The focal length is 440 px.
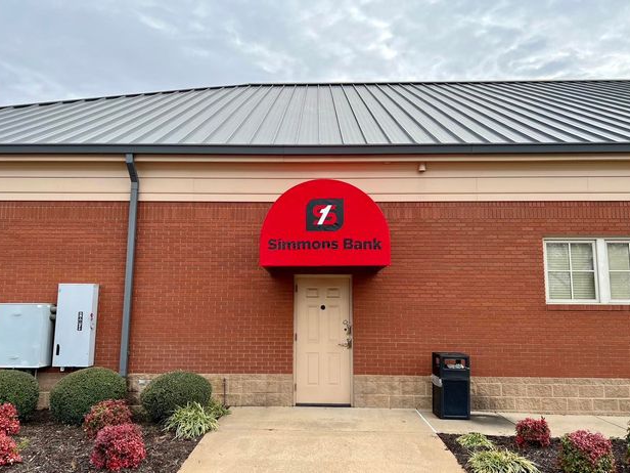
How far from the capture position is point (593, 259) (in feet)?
26.4

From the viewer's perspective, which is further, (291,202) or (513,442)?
(291,202)

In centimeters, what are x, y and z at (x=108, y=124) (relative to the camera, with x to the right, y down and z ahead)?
(-467, -254, 992)

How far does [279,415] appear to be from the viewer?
7171 mm

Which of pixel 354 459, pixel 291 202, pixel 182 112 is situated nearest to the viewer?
pixel 354 459

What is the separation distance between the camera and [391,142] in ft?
26.5

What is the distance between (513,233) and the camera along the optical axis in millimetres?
8050

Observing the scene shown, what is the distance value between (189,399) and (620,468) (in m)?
5.60

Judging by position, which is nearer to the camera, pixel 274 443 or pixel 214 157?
pixel 274 443

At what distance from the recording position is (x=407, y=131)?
9.05m

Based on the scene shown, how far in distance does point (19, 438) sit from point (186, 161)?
4952mm

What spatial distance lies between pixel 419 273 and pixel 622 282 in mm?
3630

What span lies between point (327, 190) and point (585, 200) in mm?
4815

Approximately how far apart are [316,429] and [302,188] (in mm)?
3670

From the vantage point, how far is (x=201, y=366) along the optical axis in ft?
25.6

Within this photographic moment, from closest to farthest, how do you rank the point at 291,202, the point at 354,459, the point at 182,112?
1. the point at 354,459
2. the point at 291,202
3. the point at 182,112

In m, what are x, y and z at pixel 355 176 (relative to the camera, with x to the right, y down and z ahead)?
(0.75, -1.12, 8.23)

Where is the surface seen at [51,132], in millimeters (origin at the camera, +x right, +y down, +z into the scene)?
(-5555, -2190, 9237)

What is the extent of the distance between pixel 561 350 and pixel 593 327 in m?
0.70

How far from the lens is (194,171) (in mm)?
8284

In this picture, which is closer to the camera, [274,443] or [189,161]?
[274,443]

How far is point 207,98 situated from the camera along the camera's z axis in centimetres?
1305

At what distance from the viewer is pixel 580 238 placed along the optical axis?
807 cm
